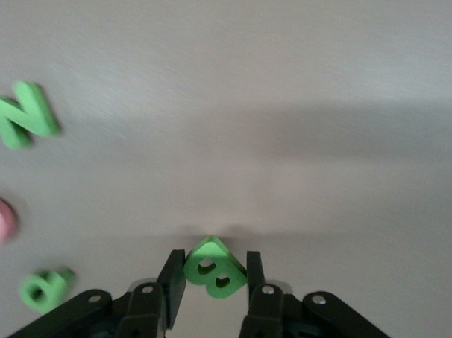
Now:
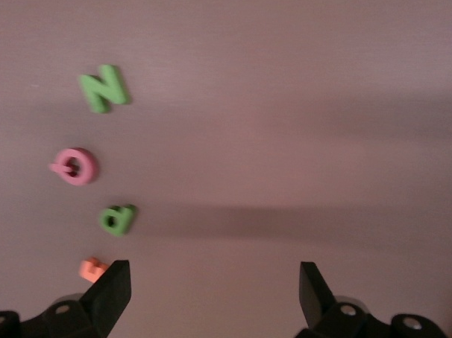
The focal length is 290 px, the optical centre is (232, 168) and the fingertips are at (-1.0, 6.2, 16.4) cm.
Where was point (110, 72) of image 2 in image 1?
[29, 92]
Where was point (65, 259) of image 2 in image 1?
out of view
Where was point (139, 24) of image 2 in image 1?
[70, 29]
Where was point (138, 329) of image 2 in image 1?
out of view
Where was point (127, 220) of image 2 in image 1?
[59, 292]
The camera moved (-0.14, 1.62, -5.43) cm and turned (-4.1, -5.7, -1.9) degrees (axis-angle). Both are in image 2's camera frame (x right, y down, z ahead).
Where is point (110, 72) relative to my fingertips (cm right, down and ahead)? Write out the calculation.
In image 1: (29, 92)
Lens distortion: small
Without the rotation = (29, 92) rotated by (4.1, 5.7, 1.9) degrees = (68, 69)
Disparity in x = 68 − 110 = -42 px
Pixels from centre = 68 − 232 = -164 px
Depth = (focal length × move right − pixels from centre × move ahead) / disparity = (290 × (-0.14) − (-164) × (-5.43)) / (-42) = (-40.6 − 890.52) / (-42) = -931.12 / (-42) = 22.2 cm
Right of the camera ≈ -9.5 cm
Down from the camera ≈ -7.4 cm
Offset = (right, down, depth) − fingertips = (-9.5, -7.4, 22.2) − (-1.0, 6.2, 16.4) = (-8.5, -13.6, 5.8) cm
Between the fingers? no
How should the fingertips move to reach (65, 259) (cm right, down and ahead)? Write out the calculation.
In image 1: out of view, so can't triangulate
Depth by eye ≈ 28.4 cm
Right of the camera ≈ -16.6 cm
Down from the camera ≈ 9.0 cm
Offset = (right, down, depth) − fingertips = (-16.6, 9.0, 28.4) − (-1.0, 6.2, 16.4) = (-15.6, 2.8, 12.0) cm
Between the fingers? no
